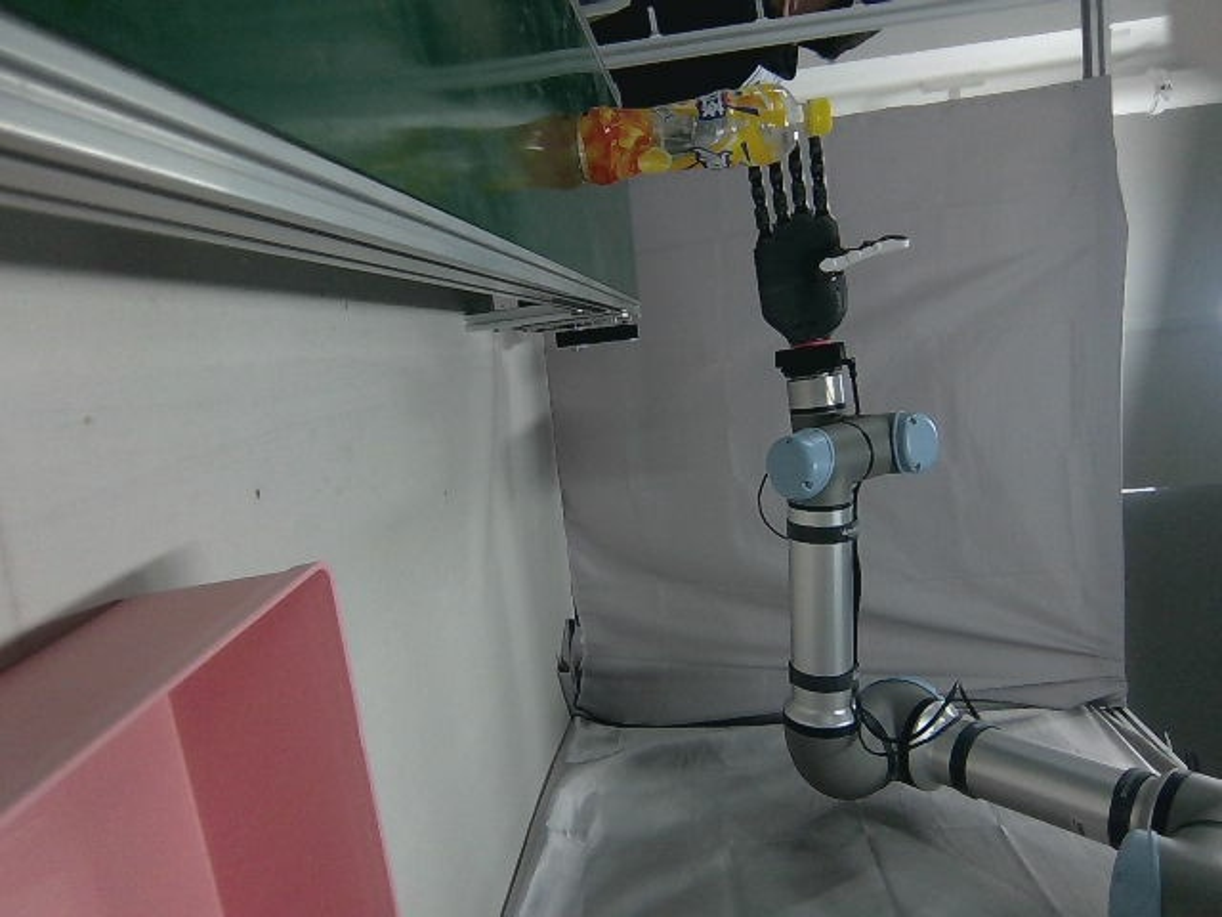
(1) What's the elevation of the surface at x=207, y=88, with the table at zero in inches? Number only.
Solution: 0.0
